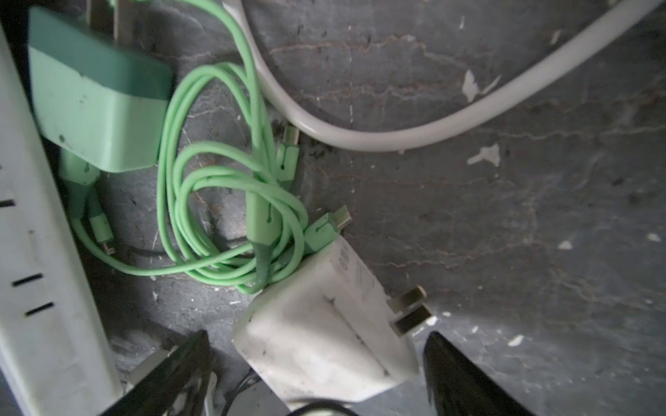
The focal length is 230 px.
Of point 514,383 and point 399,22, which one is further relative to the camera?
point 514,383

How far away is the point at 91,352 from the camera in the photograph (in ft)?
0.383

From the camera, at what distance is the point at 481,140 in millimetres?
87

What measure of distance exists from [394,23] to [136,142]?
0.110 meters

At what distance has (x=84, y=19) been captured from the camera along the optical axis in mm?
105

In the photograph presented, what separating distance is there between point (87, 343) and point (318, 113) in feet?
0.500

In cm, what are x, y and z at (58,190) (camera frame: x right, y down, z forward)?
(-12.0, -0.8, 10.8)

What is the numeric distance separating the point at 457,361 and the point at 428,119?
81mm

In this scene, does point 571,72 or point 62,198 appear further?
point 62,198

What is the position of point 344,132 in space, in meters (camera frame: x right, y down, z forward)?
(0.010, -0.028, 0.093)

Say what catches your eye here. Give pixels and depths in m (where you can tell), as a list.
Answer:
- coiled green cable (223, 201)
- white plug (324, 331): 0.084 m
- thick white cable (396, 137)
- green adapter (94, 107): 0.085 m

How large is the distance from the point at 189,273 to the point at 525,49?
162 millimetres

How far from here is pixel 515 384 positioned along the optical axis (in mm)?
110

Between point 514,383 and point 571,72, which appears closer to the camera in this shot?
point 571,72

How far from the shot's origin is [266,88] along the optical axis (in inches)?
3.74

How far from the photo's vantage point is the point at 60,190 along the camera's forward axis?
0.110 metres

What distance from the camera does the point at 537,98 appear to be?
8.1 cm

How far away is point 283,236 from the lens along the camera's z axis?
9.5cm
